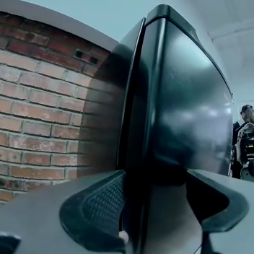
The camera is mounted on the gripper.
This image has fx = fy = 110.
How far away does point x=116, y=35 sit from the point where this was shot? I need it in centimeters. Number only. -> 39.3
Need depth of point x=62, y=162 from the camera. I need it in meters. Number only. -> 0.456
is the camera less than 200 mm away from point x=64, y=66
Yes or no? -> No
